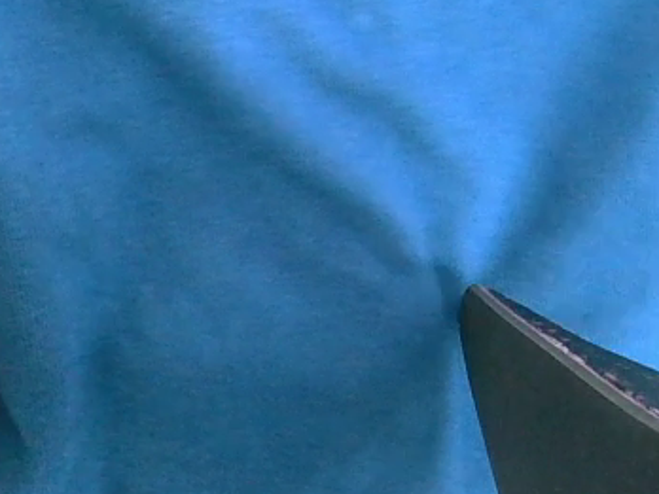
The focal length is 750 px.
For the log: distance between the point at (517, 256) and the point at (343, 4)?
(a) 6 cm
(b) 3 cm
Answer: a
For this image, determine the depth of the point at (218, 184).
(a) 1 cm
(b) 6 cm
(c) 3 cm
(d) 12 cm
Answer: d
Who is nearer to the camera, the point at (517, 256) or the point at (195, 50)?
(a) the point at (517, 256)
(b) the point at (195, 50)
Answer: b
Tell me the distance from the viewpoint to the point at (120, 375).
(a) 12 cm
(b) 19 cm
(c) 31 cm
(d) 8 cm
Answer: a
